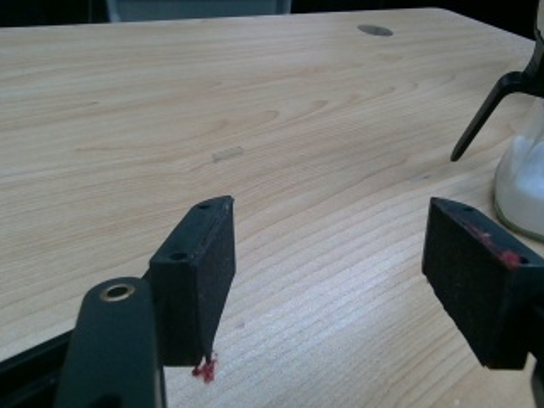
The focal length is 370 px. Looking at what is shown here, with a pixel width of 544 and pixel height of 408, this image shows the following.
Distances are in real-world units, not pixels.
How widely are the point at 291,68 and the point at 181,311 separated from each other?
32.2cm

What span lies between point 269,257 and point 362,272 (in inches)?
1.77

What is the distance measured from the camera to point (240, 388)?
0.421ft

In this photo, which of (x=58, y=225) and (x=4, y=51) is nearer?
(x=58, y=225)

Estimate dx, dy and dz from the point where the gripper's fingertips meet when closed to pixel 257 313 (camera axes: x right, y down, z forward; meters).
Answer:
(-0.023, 0.039, 0.040)

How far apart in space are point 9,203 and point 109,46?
21.9cm

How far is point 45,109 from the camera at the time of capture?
0.835ft

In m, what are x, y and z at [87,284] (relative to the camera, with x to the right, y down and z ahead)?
(-0.076, 0.033, 0.156)

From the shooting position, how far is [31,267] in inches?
6.31

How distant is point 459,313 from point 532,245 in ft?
0.506

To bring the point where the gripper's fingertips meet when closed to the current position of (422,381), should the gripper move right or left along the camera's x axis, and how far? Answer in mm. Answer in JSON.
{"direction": "right", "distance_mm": 39}

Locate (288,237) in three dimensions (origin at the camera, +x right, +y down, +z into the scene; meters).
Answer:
(0.008, 0.017, 0.187)

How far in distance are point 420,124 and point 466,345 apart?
19.5 centimetres

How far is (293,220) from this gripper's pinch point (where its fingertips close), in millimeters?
85

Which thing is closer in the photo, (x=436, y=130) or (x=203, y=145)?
(x=203, y=145)

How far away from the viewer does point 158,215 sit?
0.190 m

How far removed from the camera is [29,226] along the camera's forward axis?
17.7 cm

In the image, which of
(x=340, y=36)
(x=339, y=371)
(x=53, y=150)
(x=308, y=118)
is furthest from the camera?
(x=340, y=36)

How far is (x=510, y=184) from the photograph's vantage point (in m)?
0.200

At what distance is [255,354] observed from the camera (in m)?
0.138

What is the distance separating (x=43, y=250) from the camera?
0.167m

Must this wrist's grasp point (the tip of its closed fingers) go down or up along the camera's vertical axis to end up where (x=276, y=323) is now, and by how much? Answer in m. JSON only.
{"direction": "down", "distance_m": 0.042}

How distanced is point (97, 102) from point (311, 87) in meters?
0.173

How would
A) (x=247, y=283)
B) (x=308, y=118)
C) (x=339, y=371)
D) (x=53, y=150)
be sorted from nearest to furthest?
(x=339, y=371) < (x=247, y=283) < (x=53, y=150) < (x=308, y=118)

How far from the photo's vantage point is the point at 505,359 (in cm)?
7.0

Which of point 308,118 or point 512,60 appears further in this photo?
point 512,60

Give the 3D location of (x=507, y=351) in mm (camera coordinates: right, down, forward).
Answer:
(46, 29, 69)
